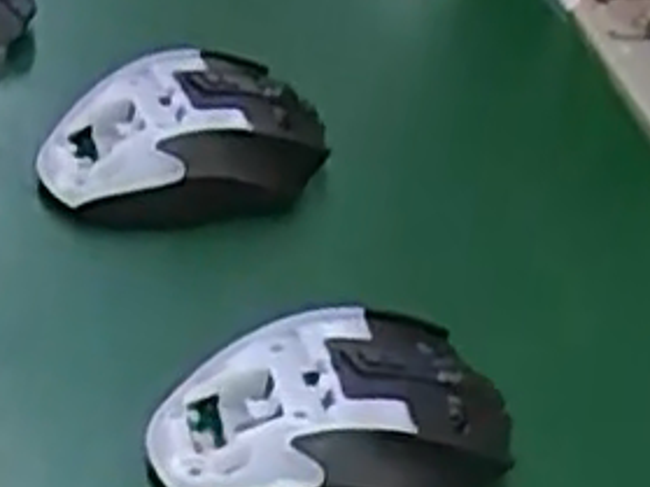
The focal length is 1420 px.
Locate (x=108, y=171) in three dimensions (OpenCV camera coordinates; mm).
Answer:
(-84, -28, 543)

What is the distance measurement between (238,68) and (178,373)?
0.157m

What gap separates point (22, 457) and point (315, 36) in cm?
44.1

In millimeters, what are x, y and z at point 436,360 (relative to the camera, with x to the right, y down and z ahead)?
(37, 38, 483)

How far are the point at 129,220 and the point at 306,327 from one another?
10.7 centimetres

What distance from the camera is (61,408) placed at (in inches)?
18.67

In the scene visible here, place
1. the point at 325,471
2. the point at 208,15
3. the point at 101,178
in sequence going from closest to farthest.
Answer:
the point at 325,471 < the point at 101,178 < the point at 208,15

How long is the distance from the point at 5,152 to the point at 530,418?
31.0 cm

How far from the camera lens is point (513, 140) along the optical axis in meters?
0.779

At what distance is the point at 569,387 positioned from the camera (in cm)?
72.0

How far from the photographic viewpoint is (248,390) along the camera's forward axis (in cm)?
46.2

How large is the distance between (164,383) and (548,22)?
366 mm

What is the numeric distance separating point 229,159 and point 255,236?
0.032 meters

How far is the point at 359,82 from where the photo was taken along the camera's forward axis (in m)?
0.874

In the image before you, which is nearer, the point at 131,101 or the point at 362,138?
the point at 131,101

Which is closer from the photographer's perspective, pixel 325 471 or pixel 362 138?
pixel 325 471

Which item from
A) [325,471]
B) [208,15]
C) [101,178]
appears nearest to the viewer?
[325,471]

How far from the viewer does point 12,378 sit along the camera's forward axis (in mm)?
483

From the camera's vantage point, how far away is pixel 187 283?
0.522 m

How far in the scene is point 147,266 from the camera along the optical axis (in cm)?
53.0

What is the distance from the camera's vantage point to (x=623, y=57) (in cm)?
71.3

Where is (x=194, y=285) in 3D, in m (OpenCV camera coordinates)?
(-0.048, 0.015, 0.520)

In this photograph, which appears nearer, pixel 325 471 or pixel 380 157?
pixel 325 471
